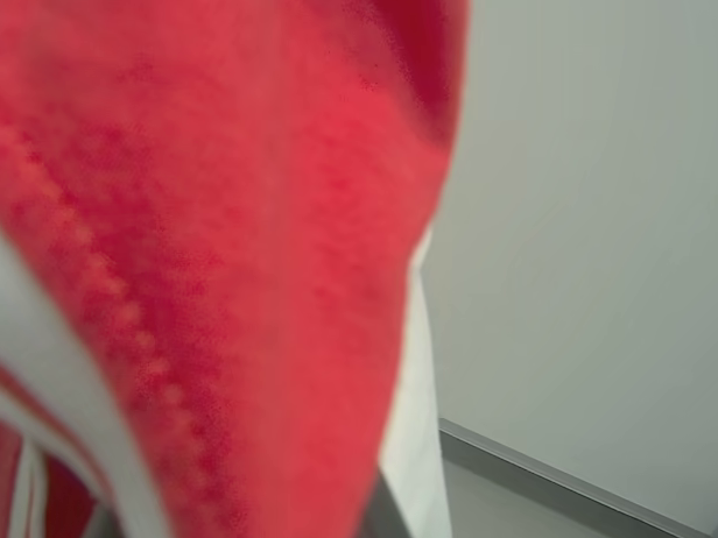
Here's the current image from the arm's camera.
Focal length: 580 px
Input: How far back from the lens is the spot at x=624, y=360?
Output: 25.0 inches.
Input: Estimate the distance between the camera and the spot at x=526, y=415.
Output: 27.6 inches.
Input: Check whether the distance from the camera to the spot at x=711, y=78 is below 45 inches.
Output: Yes.
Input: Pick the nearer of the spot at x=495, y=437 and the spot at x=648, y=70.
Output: The spot at x=648, y=70.
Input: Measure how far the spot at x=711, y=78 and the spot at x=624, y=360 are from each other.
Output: 10.8 inches.
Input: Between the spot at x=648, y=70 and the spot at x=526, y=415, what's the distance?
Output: 14.9 inches.
